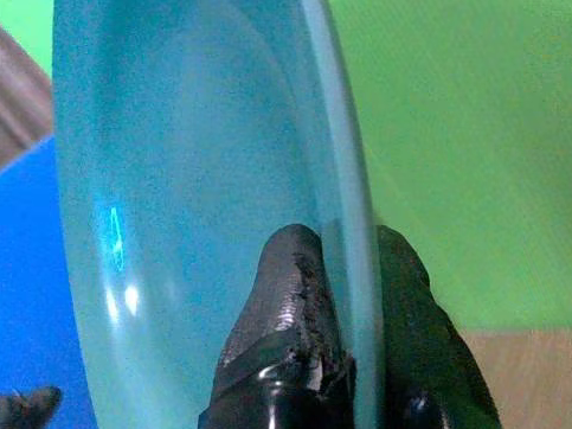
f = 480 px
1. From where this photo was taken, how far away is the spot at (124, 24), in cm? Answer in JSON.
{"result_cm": 16.1}
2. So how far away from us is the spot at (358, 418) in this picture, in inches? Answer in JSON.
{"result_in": 2.4}
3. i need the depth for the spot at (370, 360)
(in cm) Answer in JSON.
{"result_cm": 6.1}
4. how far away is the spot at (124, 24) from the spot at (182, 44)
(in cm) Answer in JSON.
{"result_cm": 3.5}
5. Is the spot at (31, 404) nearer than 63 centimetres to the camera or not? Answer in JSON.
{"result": true}
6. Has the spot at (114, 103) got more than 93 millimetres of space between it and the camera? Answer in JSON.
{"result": true}
